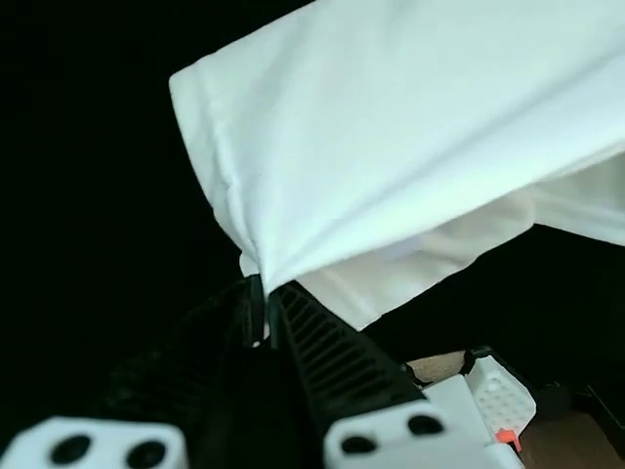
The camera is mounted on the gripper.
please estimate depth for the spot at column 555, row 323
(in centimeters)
Approximately 23.8 centimeters.
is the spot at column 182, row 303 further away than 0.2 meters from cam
yes
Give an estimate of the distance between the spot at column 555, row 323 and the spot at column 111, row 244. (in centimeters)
Close to 24.4 centimeters.
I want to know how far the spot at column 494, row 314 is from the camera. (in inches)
Maybe 9.4 inches.
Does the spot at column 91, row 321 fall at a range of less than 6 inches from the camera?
no
